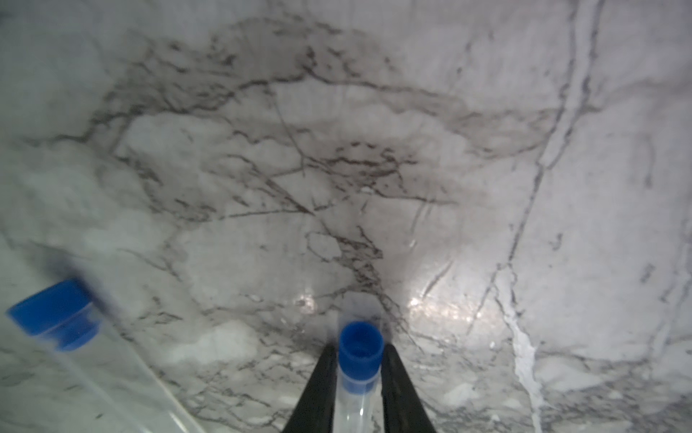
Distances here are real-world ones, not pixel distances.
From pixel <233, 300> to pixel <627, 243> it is 0.133 m.
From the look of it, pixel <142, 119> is 0.067 m from the camera.
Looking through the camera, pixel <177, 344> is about 0.097 m away.
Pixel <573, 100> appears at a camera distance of 0.063 m.
